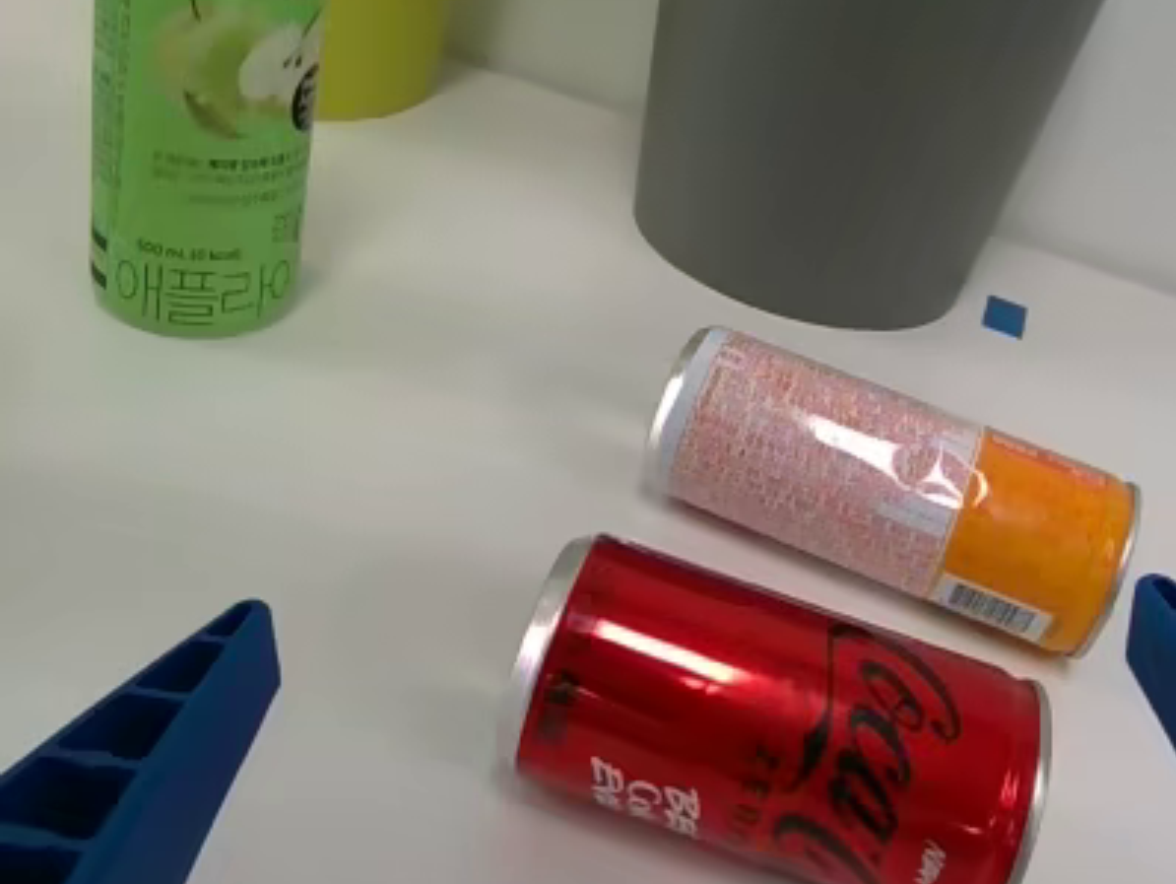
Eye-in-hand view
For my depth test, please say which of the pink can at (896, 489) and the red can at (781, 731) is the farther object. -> pink can
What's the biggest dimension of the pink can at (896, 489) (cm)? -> 13.3
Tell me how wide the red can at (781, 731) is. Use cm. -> 5.1
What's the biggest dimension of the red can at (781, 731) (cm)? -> 10.4
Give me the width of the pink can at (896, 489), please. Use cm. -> 5.3
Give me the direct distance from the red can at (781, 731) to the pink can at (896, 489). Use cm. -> 10.3
